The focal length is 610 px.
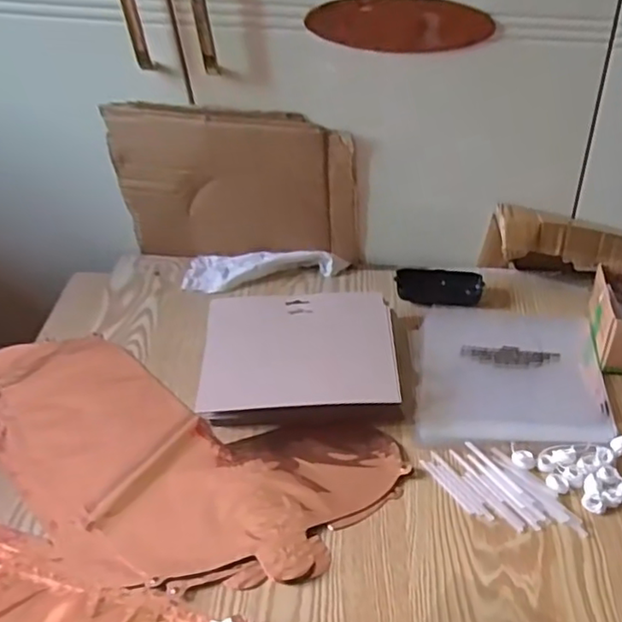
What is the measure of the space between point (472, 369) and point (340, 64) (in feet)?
1.195

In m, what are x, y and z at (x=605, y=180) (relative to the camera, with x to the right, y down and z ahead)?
(0.389, -0.169, 0.795)

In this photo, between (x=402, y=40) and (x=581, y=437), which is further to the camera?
(x=402, y=40)

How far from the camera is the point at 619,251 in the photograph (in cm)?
77.9

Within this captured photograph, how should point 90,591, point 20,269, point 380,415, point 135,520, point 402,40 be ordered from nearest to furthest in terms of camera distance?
point 90,591, point 135,520, point 380,415, point 402,40, point 20,269

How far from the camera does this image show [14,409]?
69.7cm

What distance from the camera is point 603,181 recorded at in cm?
79.6

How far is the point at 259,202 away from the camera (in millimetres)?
866

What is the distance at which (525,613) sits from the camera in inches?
16.68

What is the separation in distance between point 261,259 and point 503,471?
1.493 ft

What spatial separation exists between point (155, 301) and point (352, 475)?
0.383 meters

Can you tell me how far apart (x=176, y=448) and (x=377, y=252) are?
1.317 ft

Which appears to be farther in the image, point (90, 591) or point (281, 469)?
point (281, 469)

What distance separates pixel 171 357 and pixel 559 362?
0.440 meters

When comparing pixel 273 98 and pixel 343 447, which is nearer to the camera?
pixel 343 447

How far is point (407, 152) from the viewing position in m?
0.810

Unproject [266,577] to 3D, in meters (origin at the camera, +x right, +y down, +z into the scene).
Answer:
(-0.037, 0.222, 0.488)

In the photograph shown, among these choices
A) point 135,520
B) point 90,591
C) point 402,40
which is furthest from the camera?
point 402,40

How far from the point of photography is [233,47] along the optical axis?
76.6 cm

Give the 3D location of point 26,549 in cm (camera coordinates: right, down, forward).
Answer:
(-23.2, 20.5, 53.9)

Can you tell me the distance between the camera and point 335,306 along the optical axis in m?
0.734

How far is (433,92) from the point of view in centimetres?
77.0

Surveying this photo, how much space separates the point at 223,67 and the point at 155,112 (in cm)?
10.1
